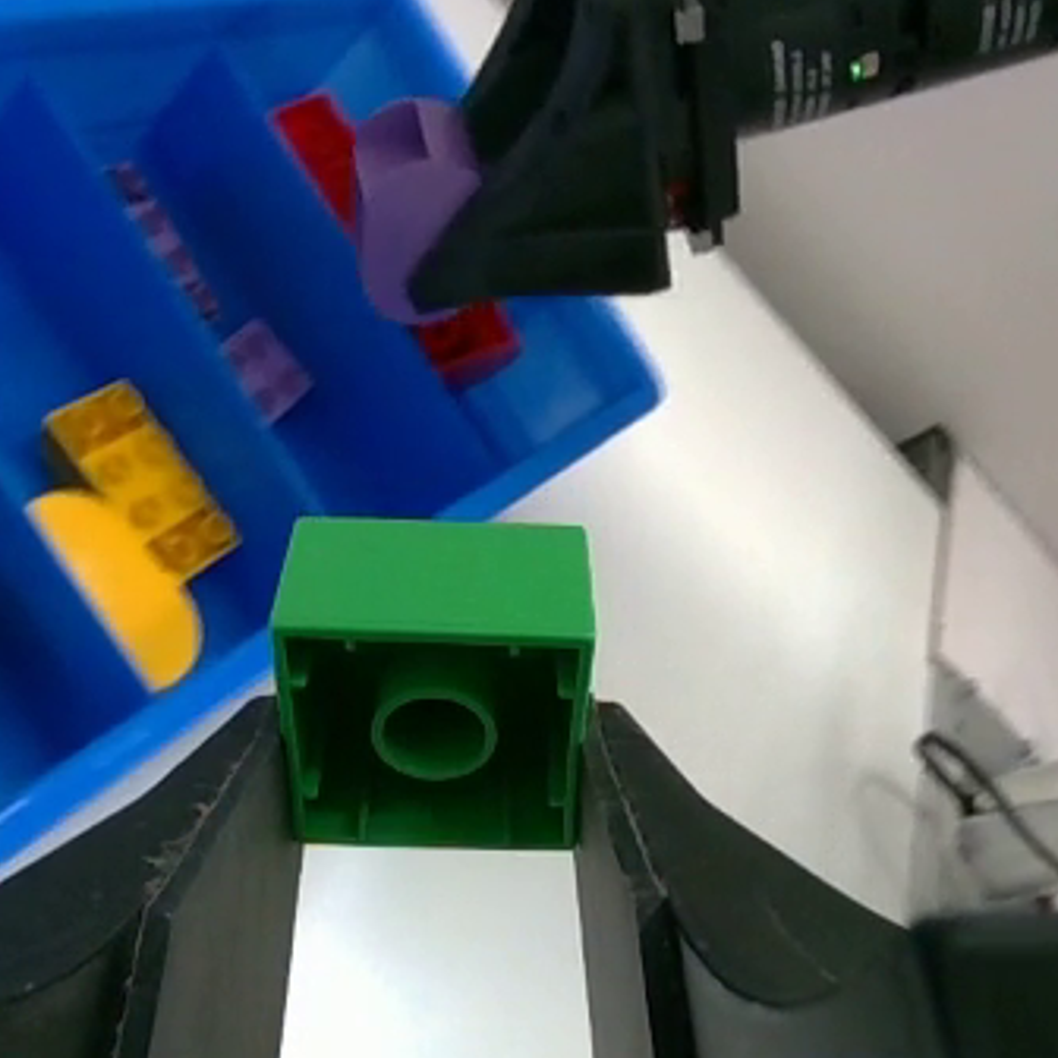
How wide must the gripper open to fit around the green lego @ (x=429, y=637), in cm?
Close to 3.2 centimeters.
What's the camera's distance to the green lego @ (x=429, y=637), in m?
Depth: 0.121 meters.
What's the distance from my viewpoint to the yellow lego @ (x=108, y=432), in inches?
15.0 inches, roughly.
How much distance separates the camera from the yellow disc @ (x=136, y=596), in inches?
It's about 13.7 inches away.
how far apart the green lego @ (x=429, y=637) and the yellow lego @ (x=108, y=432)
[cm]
That's roughly 28.7 centimeters.
